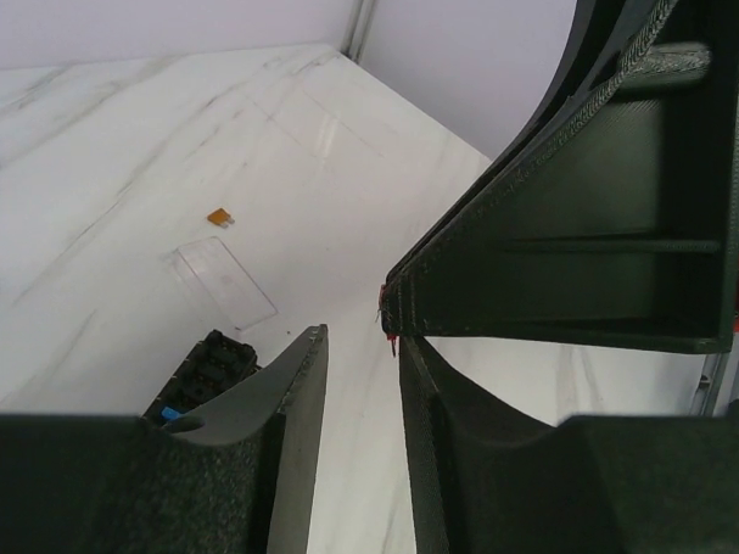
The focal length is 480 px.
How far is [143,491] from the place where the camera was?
3.8 centimetres

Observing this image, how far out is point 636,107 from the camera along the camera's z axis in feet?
0.352

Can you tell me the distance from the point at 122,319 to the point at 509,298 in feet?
0.986

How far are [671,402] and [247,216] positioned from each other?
44.3cm

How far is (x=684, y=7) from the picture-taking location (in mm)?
103

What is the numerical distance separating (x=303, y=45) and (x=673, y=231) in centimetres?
76.7

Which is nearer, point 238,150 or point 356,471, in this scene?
point 356,471

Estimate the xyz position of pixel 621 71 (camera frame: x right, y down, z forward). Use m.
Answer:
(0.054, -0.044, 0.101)

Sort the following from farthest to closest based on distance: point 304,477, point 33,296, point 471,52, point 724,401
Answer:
point 471,52 → point 724,401 → point 33,296 → point 304,477

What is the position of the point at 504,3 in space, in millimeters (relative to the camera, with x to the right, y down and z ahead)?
(189, -382, 660)

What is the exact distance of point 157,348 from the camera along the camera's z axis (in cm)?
32.8

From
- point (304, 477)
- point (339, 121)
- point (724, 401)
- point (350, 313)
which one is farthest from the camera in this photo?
point (339, 121)

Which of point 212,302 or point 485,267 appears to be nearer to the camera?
point 485,267

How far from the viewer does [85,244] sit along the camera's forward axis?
36.9 centimetres

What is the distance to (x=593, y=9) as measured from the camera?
0.131 m

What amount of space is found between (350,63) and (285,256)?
47.5cm

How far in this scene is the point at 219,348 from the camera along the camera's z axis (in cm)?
31.3

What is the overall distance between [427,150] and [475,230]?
55.5cm

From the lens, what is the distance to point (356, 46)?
838mm

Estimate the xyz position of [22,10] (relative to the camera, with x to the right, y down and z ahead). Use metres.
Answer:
(-0.346, -0.266, 0.465)

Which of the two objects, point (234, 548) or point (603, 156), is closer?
point (234, 548)

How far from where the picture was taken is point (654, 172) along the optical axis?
0.363 ft

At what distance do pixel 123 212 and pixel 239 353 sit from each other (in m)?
0.187
